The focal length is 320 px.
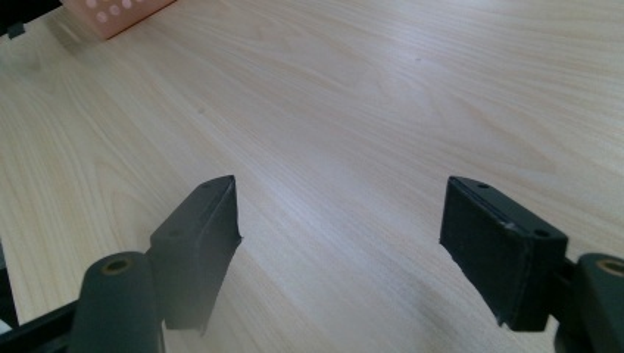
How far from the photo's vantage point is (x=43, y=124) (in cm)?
27.6

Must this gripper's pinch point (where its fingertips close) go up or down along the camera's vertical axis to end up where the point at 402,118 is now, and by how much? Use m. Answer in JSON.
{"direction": "up", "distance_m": 0.042}

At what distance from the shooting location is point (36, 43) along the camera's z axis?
1.291 feet

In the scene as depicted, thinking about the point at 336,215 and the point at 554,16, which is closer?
the point at 336,215

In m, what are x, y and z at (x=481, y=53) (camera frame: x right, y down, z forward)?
(0.115, -0.083, 0.215)

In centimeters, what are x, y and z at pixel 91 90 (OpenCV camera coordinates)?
(-20.3, -7.9, 29.4)

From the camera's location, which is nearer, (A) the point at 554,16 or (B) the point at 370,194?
(B) the point at 370,194

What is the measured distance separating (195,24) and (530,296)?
362 mm

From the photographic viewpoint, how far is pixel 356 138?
7.56 inches

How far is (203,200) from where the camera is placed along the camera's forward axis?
8.4cm

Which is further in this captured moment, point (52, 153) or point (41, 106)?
point (41, 106)

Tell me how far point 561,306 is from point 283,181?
0.455 ft

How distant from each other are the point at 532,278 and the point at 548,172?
0.374ft

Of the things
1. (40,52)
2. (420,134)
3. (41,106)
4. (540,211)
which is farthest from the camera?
(40,52)

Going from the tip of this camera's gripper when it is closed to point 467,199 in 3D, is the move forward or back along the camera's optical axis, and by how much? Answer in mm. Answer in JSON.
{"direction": "back", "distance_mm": 27}

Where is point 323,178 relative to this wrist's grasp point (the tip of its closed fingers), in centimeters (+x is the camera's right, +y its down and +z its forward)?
(-0.2, -0.5, 6.7)

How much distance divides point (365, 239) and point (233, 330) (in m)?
0.072

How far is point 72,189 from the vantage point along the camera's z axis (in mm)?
218

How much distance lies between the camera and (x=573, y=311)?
0.061 meters

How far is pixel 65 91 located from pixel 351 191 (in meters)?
0.301

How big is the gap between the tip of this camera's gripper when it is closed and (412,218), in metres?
0.060

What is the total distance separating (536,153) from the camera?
6.36 inches

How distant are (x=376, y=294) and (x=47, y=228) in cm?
20.5

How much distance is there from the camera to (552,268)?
6.6 centimetres

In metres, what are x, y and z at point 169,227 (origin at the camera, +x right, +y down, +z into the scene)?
(-0.032, 0.012, 0.072)

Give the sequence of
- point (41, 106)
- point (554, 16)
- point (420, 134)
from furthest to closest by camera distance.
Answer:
point (41, 106) → point (554, 16) → point (420, 134)

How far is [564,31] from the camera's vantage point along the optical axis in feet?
0.692
